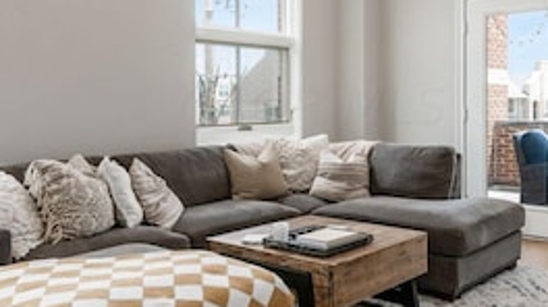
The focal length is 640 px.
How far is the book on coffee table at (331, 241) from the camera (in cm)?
291.8
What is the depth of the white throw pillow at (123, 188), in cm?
342.0
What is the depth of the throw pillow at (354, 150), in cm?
469.1
